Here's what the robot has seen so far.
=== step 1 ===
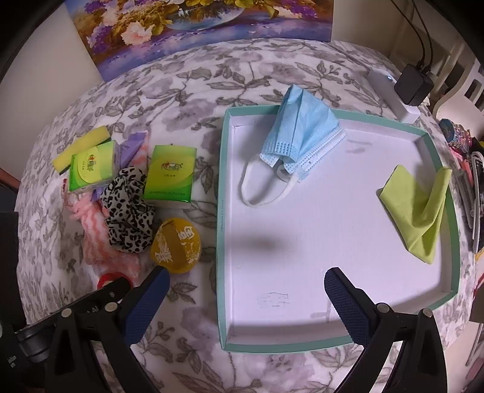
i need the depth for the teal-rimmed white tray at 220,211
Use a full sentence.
From the viewpoint of this photo, the teal-rimmed white tray at 220,211 is 14.7 cm away.
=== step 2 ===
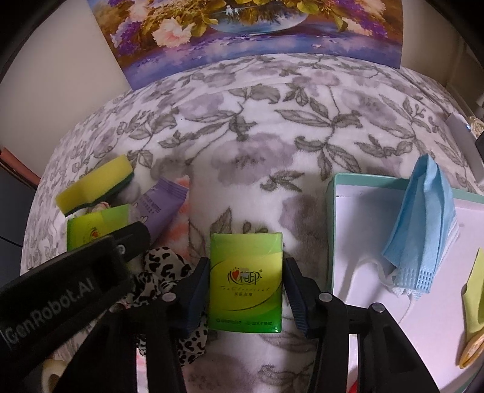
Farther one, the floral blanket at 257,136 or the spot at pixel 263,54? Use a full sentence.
As for the floral blanket at 257,136 and the spot at pixel 263,54, the farther away is the spot at pixel 263,54.
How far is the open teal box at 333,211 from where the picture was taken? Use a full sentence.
The estimated depth of the open teal box at 333,211 from the camera is 10.0 cm.
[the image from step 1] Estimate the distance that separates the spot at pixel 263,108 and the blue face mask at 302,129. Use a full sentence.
The distance of the spot at pixel 263,108 from the blue face mask at 302,129 is about 6.0 cm.
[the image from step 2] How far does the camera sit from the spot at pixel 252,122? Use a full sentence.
Relative to the camera, the spot at pixel 252,122 sits at a depth of 17.6 cm.
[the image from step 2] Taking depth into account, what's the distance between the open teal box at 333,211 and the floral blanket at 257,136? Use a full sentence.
The open teal box at 333,211 and the floral blanket at 257,136 sit about 10.7 cm from each other.
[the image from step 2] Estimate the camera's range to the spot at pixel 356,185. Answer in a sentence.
The distance between the camera and the spot at pixel 356,185 comes out to 11.2 cm.
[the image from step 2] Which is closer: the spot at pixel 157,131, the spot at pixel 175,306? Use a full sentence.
Out of the spot at pixel 157,131 and the spot at pixel 175,306, closest to the camera is the spot at pixel 175,306.
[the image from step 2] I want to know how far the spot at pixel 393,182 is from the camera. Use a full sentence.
The spot at pixel 393,182 is at a depth of 10.0 cm.
